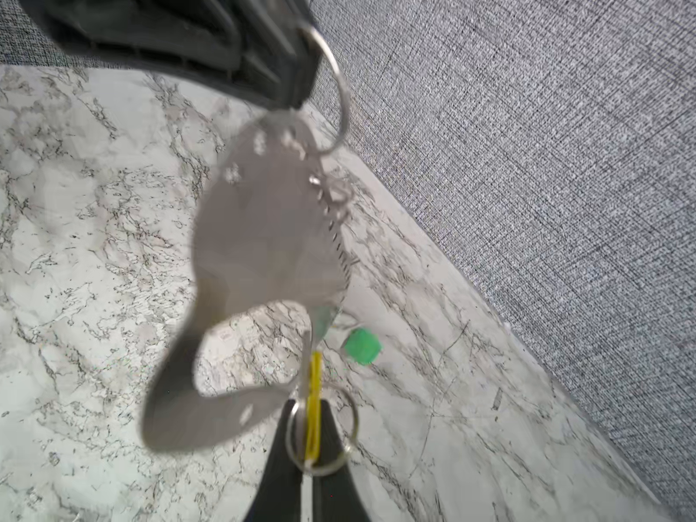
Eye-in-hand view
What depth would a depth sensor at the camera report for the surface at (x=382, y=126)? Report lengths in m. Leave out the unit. 0.685
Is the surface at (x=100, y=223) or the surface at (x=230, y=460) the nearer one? surface at (x=230, y=460)
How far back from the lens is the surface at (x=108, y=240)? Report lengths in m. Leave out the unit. 0.327
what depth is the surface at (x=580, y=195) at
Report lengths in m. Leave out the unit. 0.514
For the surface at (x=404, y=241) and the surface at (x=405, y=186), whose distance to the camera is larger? surface at (x=405, y=186)
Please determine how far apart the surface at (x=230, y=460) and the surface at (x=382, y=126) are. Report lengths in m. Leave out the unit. 0.653
